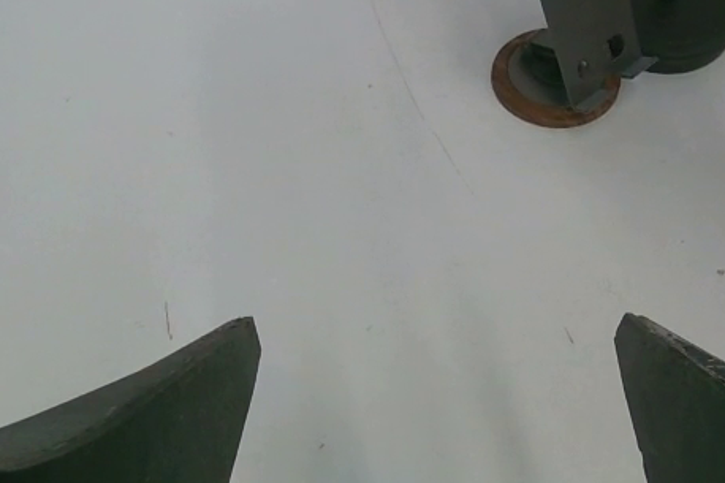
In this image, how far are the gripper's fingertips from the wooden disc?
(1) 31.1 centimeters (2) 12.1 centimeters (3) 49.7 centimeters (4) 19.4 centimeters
(1) 31.1 centimeters
